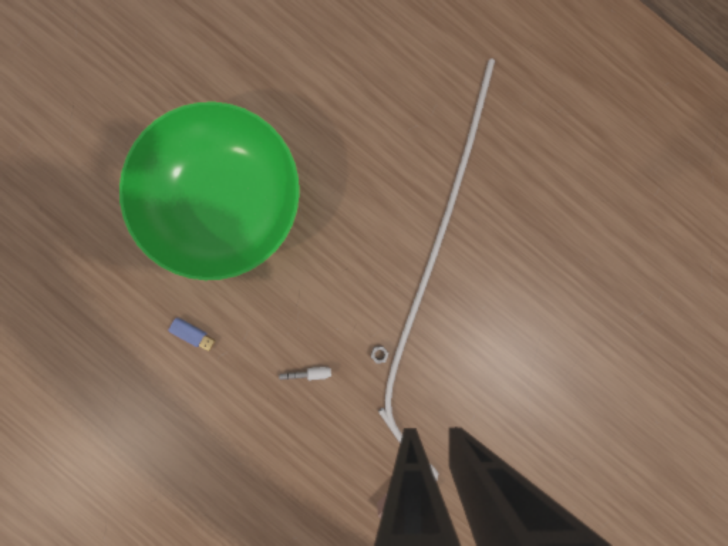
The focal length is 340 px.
The forward offset of the nut from the gripper's fingertips along the gripper's axis is 22.2 centimeters.
To land the fingertips on the bowl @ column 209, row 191, translate the gripper 18.4 centimeters to the left, 13.2 centimeters up and 24.2 centimeters forward.
Depth-wise, along the approach, the plug lies in front of the fingers by 21.7 centimeters.
Measured at the fingertips, my distance to the USB stick is 30.0 centimeters.
